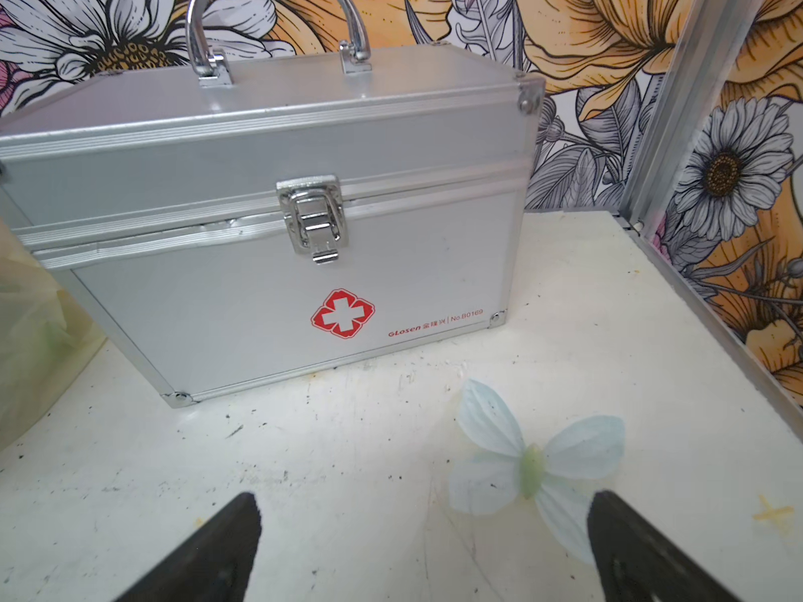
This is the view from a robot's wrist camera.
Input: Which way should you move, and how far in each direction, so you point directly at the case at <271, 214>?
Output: left 7.4 centimeters, up 5.5 centimeters
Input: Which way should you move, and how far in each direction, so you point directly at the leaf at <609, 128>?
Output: right 22.1 centimeters, up 9.6 centimeters
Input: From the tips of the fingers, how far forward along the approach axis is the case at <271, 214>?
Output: 11.3 centimeters
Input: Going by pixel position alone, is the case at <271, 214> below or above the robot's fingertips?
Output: above
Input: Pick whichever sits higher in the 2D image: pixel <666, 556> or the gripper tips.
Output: the gripper tips
